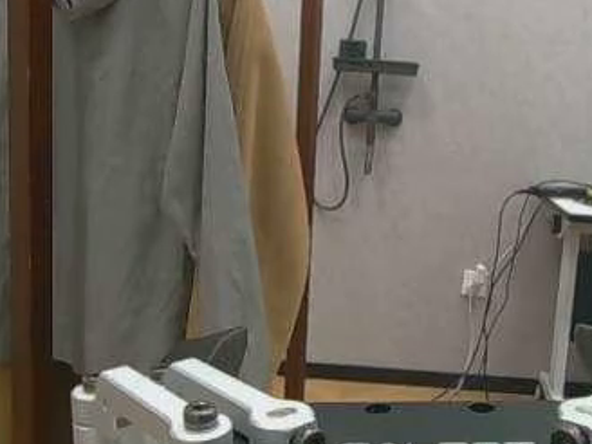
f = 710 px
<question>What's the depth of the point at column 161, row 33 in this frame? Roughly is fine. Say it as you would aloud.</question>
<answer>eighty-nine centimetres</answer>
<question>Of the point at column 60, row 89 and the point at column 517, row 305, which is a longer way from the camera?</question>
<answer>the point at column 517, row 305</answer>
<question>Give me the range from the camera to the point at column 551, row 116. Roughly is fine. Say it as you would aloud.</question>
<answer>two hundred twenty-eight centimetres</answer>
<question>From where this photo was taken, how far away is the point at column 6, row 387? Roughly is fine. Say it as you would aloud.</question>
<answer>one hundred eleven centimetres</answer>
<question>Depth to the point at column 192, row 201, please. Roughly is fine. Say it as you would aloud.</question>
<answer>eighty-seven centimetres</answer>
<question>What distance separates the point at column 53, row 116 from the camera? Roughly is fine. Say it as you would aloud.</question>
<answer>ninety-six centimetres</answer>
